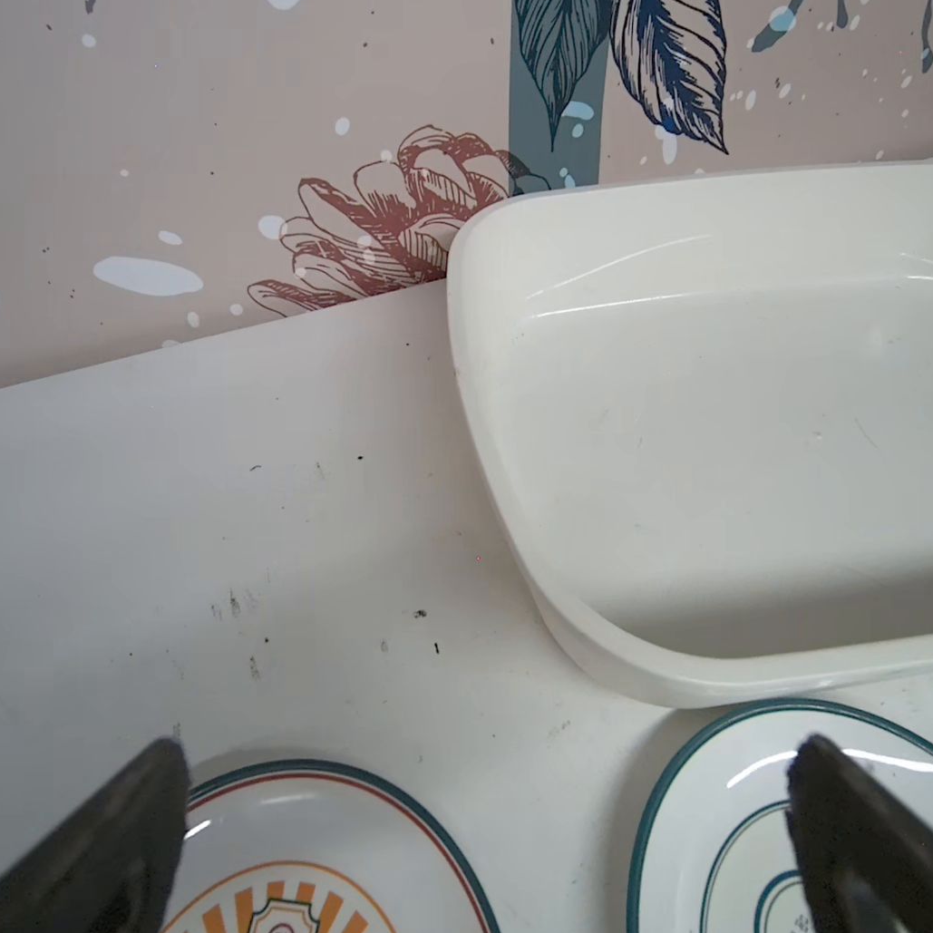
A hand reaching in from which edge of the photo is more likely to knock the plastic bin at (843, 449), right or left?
Right

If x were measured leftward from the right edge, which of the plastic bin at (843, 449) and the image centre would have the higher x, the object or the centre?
The centre

